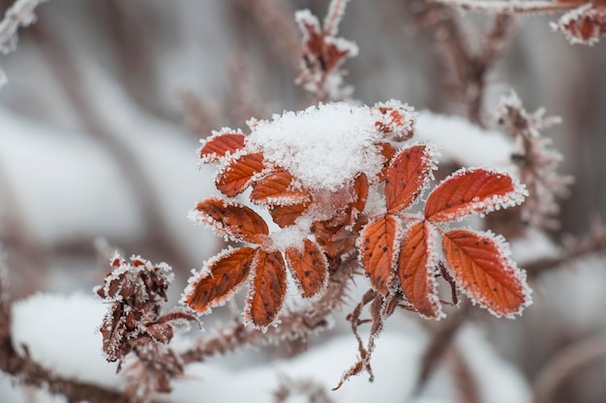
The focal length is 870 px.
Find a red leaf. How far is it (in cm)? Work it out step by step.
Position in the image: (471, 194)
Edge pixels: (425, 205), (523, 187)
Span in the image = sqrt((523 - 425)**2 + (205 - 187)**2) = 100 px
Real span ~ 3.3 cm
Depth = focal length * real span / span in the image = 870 * 3.3 / 100 = 28.7 cm
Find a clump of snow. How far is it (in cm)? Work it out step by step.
Position in the image: (320, 144)
Edge pixels: (247, 139), (377, 147)
Span in the image = sqrt((377 - 247)**2 + (147 - 139)**2) = 130 px
Real span ~ 4.4 cm
Depth = focal length * real span / span in the image = 870 * 4.4 / 130 = 29.4 cm
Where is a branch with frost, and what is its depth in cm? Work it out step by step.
Position in the image: (287, 321)
Edge pixels: (183, 361), (357, 269)
Span in the image = sqrt((357 - 183)**2 + (361 - 269)**2) = 197 px
Real span ~ 7.8 cm
Depth = focal length * real span / span in the image = 870 * 7.8 / 197 = 34.4 cm
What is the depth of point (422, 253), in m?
0.280
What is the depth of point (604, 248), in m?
0.462
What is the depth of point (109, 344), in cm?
29.5
